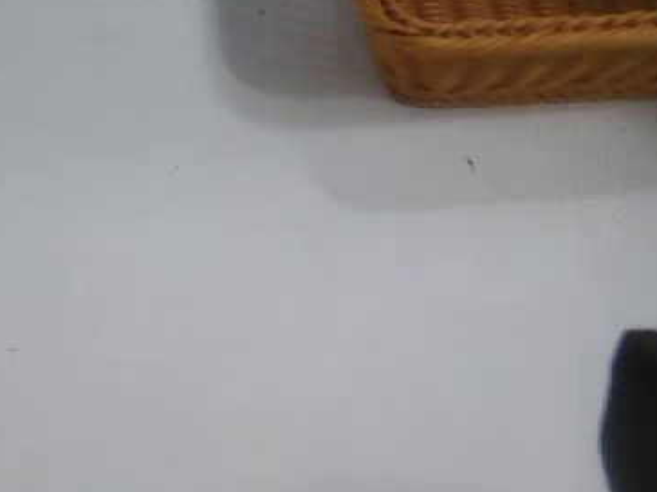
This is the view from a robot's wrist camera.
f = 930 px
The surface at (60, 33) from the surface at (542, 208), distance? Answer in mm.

240 millimeters

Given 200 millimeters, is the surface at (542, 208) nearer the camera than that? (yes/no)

no

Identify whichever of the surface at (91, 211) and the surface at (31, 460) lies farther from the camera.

the surface at (91, 211)

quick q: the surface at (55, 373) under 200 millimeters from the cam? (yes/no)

no

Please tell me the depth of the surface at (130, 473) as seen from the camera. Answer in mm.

332 millimeters

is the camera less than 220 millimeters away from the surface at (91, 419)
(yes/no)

no

